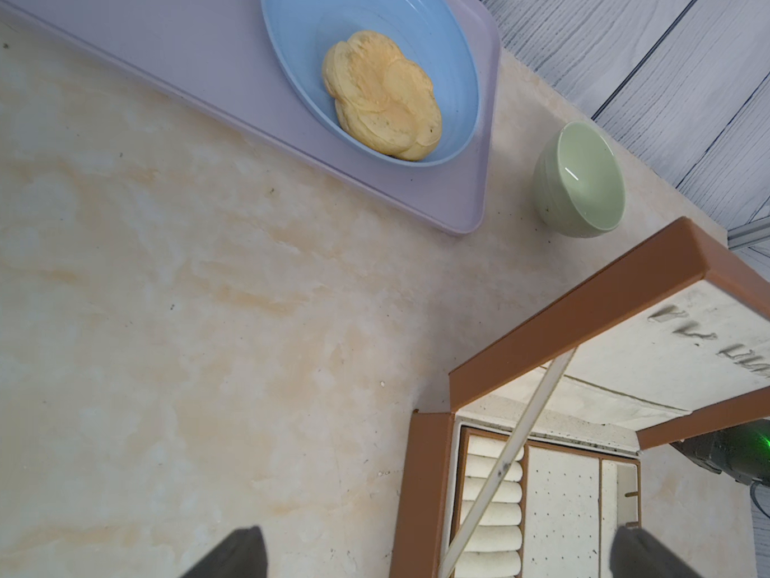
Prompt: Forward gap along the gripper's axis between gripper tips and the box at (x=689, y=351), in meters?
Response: It's 0.125 m.

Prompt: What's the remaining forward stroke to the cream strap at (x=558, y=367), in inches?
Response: Approximately 3.9 in.

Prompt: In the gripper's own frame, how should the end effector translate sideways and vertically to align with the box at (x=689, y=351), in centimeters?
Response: You'd move 15.4 cm right and 2.5 cm down.

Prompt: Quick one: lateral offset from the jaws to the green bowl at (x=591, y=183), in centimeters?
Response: Something like 19.2 cm right.

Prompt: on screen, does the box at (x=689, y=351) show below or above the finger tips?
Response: The box at (x=689, y=351) appears above the finger tips in the photo.

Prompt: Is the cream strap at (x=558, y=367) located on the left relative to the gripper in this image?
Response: Nope

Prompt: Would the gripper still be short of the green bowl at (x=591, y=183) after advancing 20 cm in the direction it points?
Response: Yep

